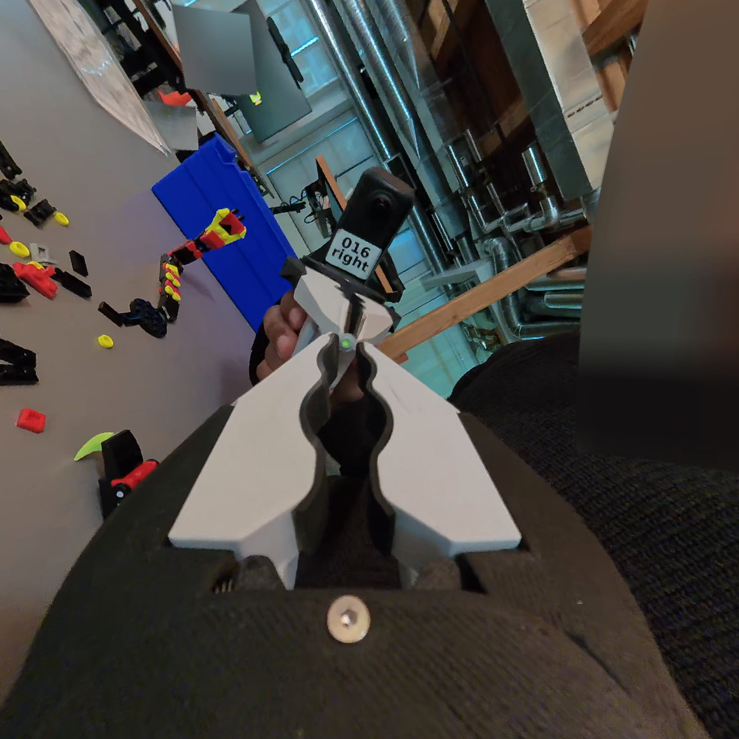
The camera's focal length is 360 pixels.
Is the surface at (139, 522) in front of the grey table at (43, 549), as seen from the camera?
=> yes
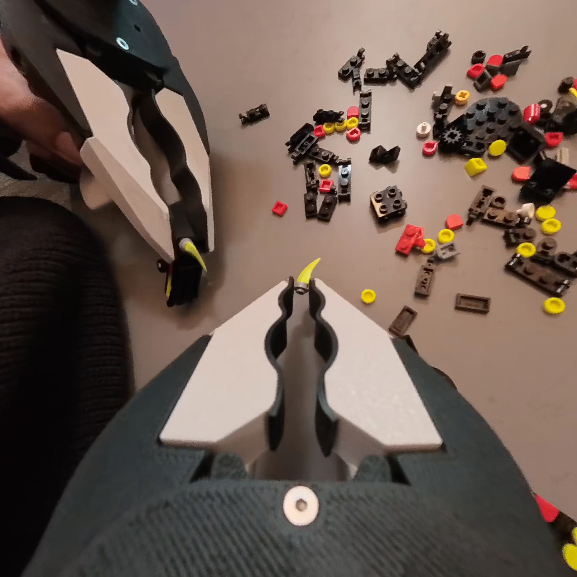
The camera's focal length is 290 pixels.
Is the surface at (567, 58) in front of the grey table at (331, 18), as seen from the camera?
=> yes
